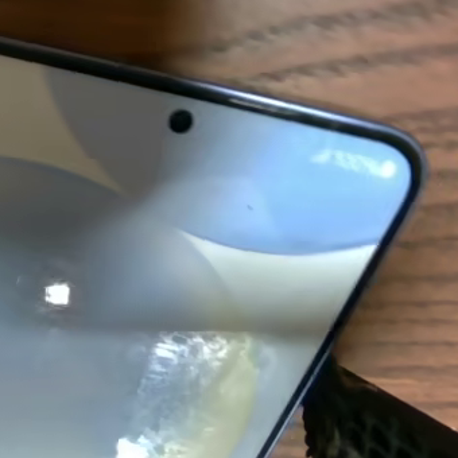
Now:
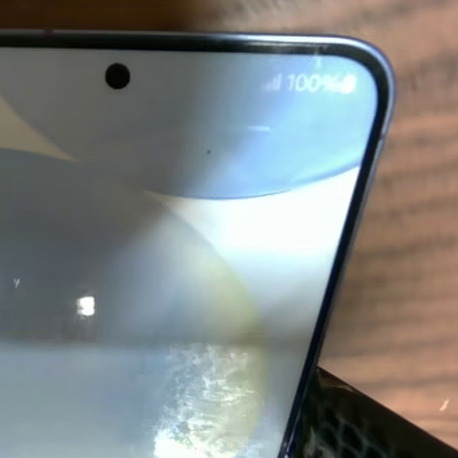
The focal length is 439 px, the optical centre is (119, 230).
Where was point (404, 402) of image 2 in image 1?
hidden
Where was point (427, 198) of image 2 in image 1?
out of view
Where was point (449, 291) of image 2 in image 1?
out of view
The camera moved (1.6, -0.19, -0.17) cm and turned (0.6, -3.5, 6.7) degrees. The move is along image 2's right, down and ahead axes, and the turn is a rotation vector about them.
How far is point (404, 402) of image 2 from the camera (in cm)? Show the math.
Match in image 1: hidden, so can't triangulate
Depth by eye ≈ 9.7 cm
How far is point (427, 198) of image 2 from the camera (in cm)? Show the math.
Match in image 1: out of view, so can't triangulate
Depth by eye ≈ 7.5 cm
